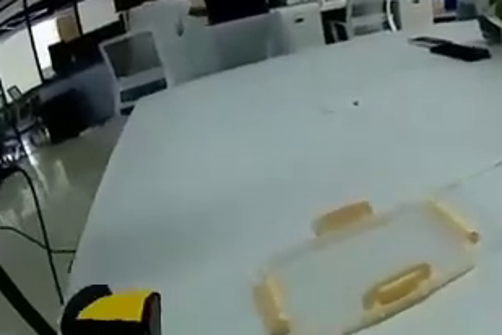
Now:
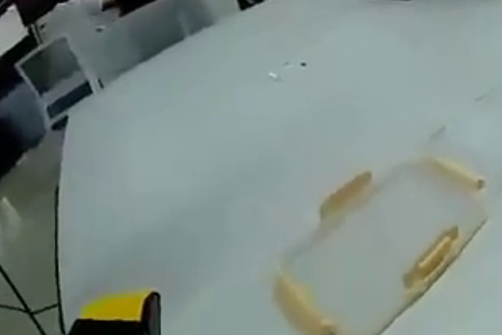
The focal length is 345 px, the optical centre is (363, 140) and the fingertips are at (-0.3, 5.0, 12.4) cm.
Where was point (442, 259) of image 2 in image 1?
[408, 293]
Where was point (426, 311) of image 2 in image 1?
[383, 334]
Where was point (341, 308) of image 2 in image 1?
[303, 312]
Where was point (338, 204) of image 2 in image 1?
[335, 225]
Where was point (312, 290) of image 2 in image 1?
[287, 291]
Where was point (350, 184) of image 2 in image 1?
[346, 209]
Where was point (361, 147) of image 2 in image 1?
[376, 182]
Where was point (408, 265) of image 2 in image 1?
[369, 287]
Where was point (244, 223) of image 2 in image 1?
[252, 225]
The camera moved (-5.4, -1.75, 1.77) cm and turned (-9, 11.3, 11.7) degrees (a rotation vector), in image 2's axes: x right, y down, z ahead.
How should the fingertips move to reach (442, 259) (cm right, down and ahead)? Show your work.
In image 1: (408, 293)
Lens distortion: large, but it mostly cancels out here
With the camera's turn undone = (408, 293) rotated by (9, -11.3, -11.7) degrees = (362, 226)
Parallax in x = 362 - 442 = -80 px
Pixels from centre = 362 - 363 = -1 px
Depth = (focal length * move right - pixels from centre * move ahead) / parallax = (345 * (-5.4) - (-1) * 1.77) / (-80) = (-1863 - (-1.77)) / (-80) = -1861.23 / (-80) = 23.3 cm
Right of the camera ≈ 5.7 cm
Down from the camera ≈ 8.5 cm
Offset = (right, down, depth) - fingertips = (5.7, 8.5, 23.3) - (-0.3, 5.0, 12.4) = (6.0, 3.5, 10.9) cm
Between the fingers? no
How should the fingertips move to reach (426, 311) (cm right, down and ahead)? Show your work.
In image 1: (383, 334)
Lens distortion: large, but it mostly cancels out here
With the camera's turn undone = (383, 334) rotated by (9, -11.3, -11.7) degrees = (347, 267)
Parallax in x = 347 - 426 = -79 px
Pixels from centre = 347 - 363 = -16 px
Depth = (focal length * move right - pixels from centre * move ahead) / parallax = (345 * (-5.4) - (-16) * 1.77) / (-79) = (-1863 - (-28.32)) / (-79) = -1834.68 / (-79) = 23.2 cm
Right of the camera ≈ 4.7 cm
Down from the camera ≈ 12.8 cm
Offset = (right, down, depth) - fingertips = (4.7, 12.8, 23.2) - (-0.3, 5.0, 12.4) = (5.0, 7.8, 10.8) cm
Between the fingers? no
